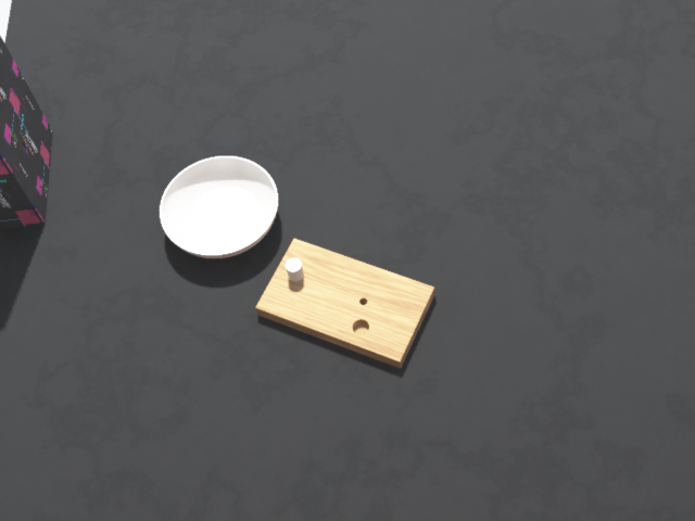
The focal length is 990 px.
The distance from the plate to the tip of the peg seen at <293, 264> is 20 mm.
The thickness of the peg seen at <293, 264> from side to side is 16 mm.
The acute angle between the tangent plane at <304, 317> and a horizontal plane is 0 deg.
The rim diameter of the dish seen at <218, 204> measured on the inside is 123 mm.
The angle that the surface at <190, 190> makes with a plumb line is 44 deg.
